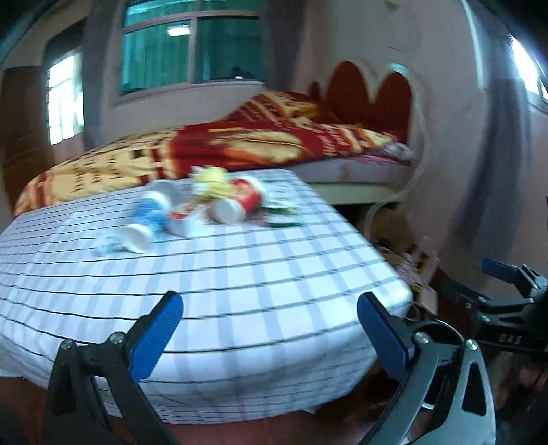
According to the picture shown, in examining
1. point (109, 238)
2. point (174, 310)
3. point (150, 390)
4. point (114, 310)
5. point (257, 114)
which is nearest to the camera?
point (174, 310)

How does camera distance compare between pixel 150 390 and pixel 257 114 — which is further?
pixel 257 114

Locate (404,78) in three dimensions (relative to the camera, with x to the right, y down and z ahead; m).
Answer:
(0.700, -0.795, 0.674)

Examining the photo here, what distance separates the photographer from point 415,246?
915 millimetres

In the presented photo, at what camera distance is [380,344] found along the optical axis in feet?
0.253

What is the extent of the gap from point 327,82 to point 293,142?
1.293 metres

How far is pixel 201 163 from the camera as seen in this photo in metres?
0.594

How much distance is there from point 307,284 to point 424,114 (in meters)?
1.071

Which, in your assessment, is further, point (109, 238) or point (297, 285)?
point (109, 238)

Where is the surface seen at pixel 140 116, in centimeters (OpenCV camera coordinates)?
(-124.2, -114.9, 153.3)

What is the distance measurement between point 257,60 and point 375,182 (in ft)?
6.228

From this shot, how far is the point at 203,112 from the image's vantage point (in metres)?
1.704

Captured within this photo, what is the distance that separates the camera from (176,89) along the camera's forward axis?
5.043ft

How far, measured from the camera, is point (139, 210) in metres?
0.274

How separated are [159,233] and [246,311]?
8.80 inches

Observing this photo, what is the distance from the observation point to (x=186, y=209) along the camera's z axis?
330mm

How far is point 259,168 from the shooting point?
2.105ft
